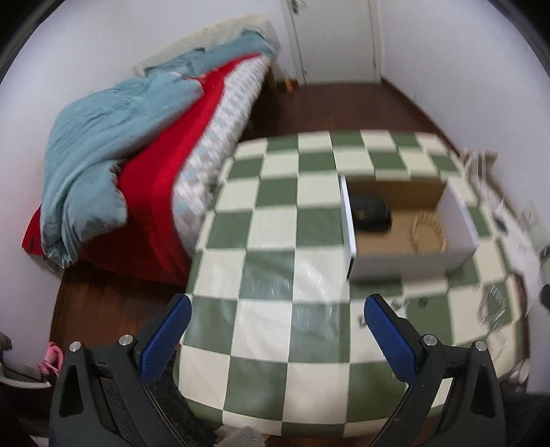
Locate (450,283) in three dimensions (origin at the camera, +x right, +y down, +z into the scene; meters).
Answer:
(0.252, 0.073, 0.223)

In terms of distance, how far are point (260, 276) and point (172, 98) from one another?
2.405ft

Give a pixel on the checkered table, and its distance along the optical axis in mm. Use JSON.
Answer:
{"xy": [275, 274], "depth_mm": 293}

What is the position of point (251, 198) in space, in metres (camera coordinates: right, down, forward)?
(-0.046, -0.064, 0.385)

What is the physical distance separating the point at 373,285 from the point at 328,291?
63 mm

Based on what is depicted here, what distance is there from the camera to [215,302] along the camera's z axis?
0.934 ft

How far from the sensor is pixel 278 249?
31.5 cm

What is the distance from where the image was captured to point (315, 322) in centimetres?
24.5

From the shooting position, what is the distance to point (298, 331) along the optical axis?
243 millimetres

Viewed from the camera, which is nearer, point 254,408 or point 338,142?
point 254,408

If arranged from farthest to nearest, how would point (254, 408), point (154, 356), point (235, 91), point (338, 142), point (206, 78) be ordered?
point (206, 78) → point (235, 91) → point (338, 142) → point (254, 408) → point (154, 356)

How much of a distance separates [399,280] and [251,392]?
0.245 m

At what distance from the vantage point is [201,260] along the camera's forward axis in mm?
329

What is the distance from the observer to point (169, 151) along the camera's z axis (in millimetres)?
479

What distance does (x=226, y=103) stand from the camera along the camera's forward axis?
685 mm

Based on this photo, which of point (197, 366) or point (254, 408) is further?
point (197, 366)

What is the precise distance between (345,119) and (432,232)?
1337 mm

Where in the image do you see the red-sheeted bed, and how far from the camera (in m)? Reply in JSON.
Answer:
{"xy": [161, 185], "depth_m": 0.399}

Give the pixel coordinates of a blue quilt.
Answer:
(102, 138)

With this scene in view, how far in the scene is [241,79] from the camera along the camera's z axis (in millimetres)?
880
